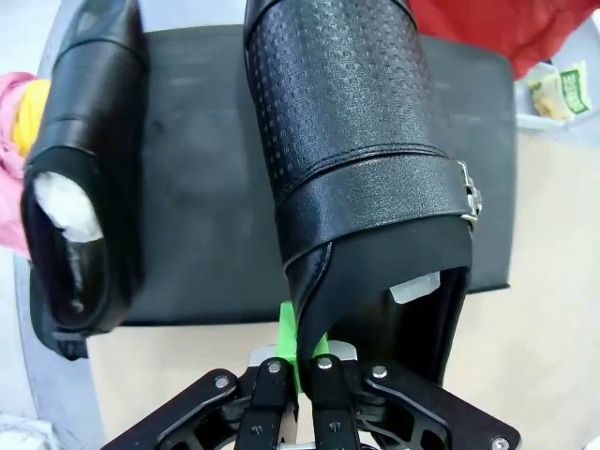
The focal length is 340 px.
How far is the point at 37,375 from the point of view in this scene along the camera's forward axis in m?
1.09

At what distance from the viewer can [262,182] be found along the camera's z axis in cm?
27.0

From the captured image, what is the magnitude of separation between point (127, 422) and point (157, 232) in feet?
0.80

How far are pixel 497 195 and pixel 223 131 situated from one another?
0.27 meters

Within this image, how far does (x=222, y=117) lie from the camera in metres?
0.26

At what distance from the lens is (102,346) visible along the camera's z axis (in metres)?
0.32

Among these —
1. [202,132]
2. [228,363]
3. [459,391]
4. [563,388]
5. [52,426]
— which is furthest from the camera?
[52,426]

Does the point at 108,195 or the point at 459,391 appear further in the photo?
the point at 459,391

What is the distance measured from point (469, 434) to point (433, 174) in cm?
7.8

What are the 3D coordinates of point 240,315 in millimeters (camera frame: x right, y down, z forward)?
(-53, 73, 286)

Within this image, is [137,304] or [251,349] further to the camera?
[251,349]

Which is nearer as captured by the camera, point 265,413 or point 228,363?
point 265,413

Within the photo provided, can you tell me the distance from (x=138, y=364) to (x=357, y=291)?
32.6cm

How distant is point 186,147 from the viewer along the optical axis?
0.26 m

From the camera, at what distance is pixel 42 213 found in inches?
7.34

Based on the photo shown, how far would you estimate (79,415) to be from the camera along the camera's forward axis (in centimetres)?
110.8

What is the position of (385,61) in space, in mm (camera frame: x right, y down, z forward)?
(30, -61, 110)

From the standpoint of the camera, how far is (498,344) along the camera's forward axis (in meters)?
0.39

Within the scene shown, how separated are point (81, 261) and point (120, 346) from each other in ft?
0.49

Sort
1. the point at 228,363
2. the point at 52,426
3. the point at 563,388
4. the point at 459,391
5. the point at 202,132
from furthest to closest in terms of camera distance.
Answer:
1. the point at 52,426
2. the point at 563,388
3. the point at 459,391
4. the point at 228,363
5. the point at 202,132

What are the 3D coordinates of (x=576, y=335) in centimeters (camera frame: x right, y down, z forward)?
(45.3, 17.2, 41.0)

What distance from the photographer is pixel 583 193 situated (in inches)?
16.89
